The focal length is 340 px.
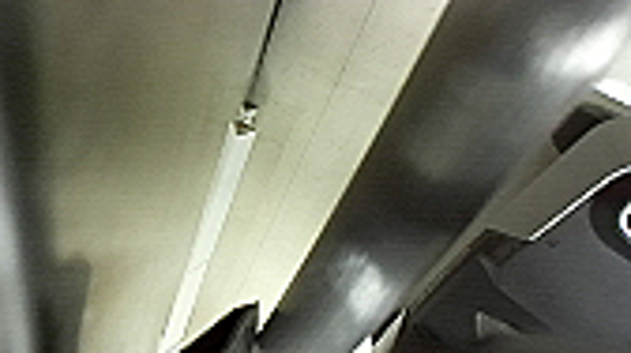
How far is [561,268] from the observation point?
39.3cm

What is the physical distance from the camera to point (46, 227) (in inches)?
7.36

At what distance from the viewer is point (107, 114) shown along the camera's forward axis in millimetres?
181

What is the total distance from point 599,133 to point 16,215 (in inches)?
21.35

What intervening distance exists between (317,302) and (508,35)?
0.373ft

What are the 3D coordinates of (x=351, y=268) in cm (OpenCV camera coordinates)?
(1.4, 3.5, 12.8)

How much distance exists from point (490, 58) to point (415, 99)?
0.02m

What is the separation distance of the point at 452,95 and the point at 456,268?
48.4 centimetres

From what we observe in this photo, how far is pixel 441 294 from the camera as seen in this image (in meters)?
0.54

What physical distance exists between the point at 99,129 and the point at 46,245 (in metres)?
0.08

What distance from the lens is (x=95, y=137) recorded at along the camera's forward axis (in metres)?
0.18

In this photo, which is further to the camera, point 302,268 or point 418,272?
point 302,268

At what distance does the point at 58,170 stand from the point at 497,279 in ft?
1.55

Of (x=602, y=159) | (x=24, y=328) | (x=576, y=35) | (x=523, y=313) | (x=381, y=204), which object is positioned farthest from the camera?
(x=523, y=313)

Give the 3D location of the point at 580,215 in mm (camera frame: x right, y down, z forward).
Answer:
(288, 43, 367)

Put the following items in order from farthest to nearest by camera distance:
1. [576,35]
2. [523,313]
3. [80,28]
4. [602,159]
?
[523,313], [602,159], [80,28], [576,35]

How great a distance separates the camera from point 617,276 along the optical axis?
0.36 m

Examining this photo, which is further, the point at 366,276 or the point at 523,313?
the point at 523,313

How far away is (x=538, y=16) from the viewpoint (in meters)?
0.09

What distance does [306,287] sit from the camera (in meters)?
0.14

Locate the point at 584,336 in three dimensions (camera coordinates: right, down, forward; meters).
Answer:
(0.313, 0.187, 0.393)

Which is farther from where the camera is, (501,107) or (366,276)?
(366,276)

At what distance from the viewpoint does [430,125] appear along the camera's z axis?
0.10 meters
